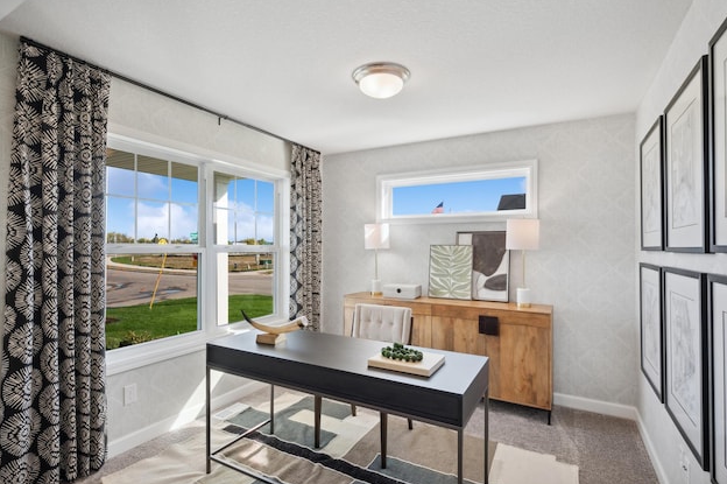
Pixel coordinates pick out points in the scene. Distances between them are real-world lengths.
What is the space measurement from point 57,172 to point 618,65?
3.35 metres

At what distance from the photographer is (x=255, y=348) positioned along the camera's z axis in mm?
2265

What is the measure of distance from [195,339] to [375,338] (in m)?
1.48

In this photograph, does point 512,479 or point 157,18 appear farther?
point 512,479

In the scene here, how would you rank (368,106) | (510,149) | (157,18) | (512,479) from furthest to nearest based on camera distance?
(510,149) > (368,106) > (512,479) > (157,18)

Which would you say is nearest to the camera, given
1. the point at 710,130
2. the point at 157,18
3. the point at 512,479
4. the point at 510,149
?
the point at 710,130

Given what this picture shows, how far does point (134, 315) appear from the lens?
5755mm

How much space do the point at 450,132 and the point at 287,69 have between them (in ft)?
6.02

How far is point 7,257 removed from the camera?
6.59 feet

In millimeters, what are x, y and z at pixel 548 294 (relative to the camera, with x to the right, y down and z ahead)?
(1659, 471, 3445)

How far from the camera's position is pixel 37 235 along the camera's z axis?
2.11 metres

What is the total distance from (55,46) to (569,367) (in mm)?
4312

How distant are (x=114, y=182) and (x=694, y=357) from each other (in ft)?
11.2

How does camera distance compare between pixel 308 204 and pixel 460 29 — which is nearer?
pixel 460 29

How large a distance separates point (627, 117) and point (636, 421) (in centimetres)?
243

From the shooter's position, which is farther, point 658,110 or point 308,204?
point 308,204

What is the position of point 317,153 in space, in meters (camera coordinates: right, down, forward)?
(-0.53, -1.02, 4.43)

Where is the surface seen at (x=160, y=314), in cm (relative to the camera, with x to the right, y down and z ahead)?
(-312, 111, 591)

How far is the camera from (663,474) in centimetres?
216

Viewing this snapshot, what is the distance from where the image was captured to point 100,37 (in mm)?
2059

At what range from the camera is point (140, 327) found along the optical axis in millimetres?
5758

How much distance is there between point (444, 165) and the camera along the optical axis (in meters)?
3.92

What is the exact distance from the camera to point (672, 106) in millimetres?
1939
